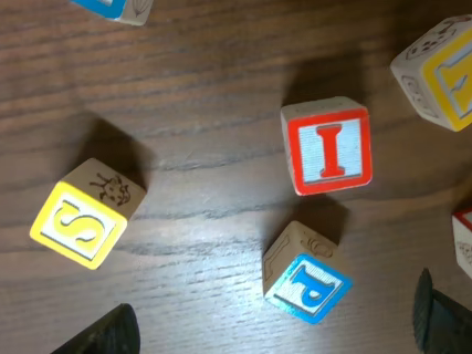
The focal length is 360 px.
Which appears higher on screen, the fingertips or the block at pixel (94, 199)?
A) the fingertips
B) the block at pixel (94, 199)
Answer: B)
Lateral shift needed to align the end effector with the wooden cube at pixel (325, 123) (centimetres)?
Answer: right: 2.0 cm
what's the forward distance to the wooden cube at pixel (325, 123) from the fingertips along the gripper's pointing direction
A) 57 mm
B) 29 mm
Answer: A)
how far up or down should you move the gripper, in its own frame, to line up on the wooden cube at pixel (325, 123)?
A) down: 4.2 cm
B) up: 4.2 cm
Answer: B)
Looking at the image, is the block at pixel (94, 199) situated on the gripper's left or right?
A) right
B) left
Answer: B)
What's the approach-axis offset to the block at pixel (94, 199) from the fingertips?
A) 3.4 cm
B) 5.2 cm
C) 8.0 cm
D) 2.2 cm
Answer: B)
